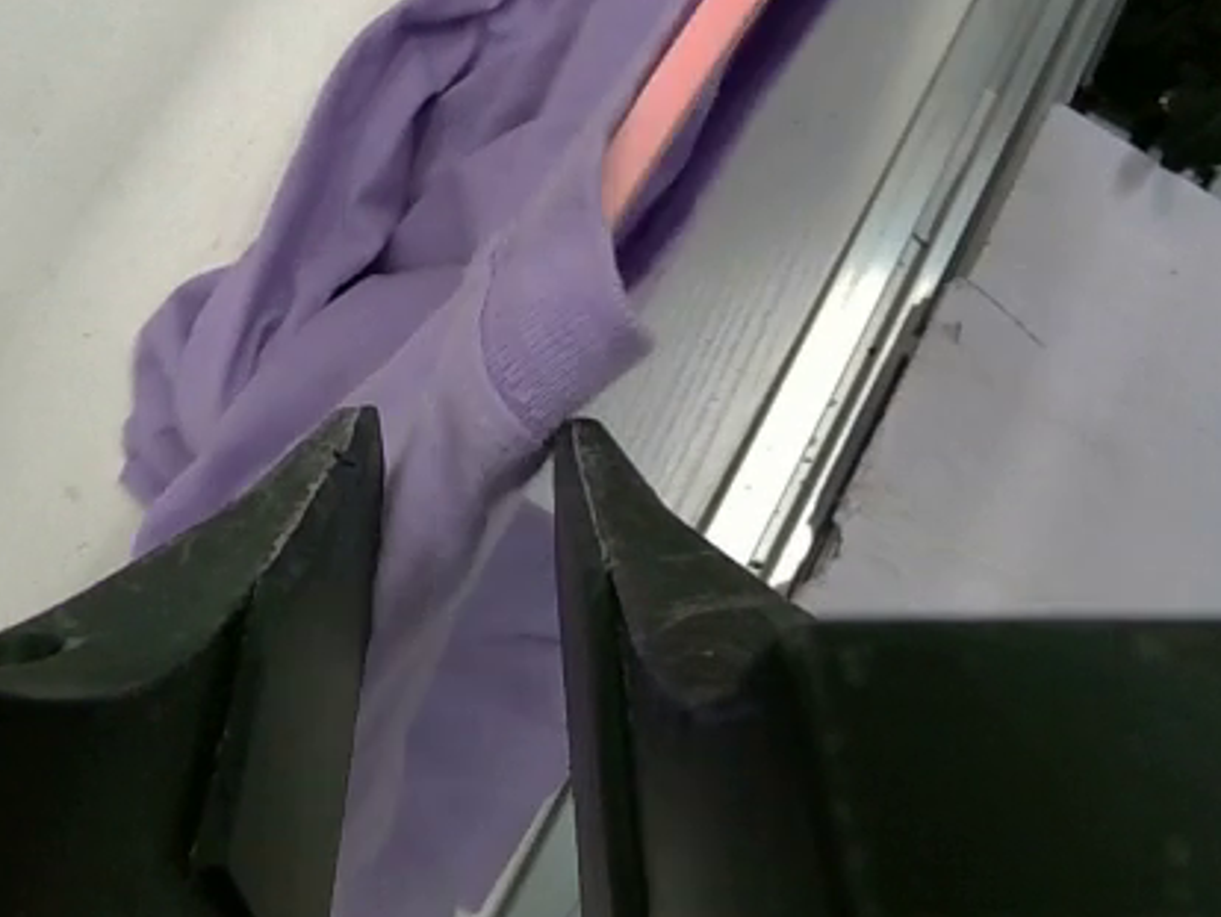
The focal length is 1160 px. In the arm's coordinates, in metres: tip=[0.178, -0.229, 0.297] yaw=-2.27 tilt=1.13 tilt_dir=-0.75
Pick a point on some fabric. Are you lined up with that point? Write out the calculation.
Fabric: pixel (467, 319)
Where the gripper would land if it went straight down: (466, 439)
Offset right in the picture ≈ -0.001 m
Offset up in the picture ≈ 0.015 m
Picture right, in the arm's axes = (cos(yaw), sin(yaw)) = (cos(-2.27), sin(-2.27)) = (-0.644, -0.765)
Picture up, in the arm's axes = (-sin(yaw), cos(yaw)) = (0.765, -0.644)
Move = offset right · picture right + offset up · picture up = -0.001 · (-0.644, -0.765) + 0.015 · (0.765, -0.644) = (0.012, -0.009) m
Target = tip + move = (0.178, -0.229) + (0.012, -0.009) = (0.190, -0.238) m
Distance to move = √(0.012² + (-0.009)²) = 0.015 m
Lined up (within 0.02 m)? 0.015 < 0.02, so yes
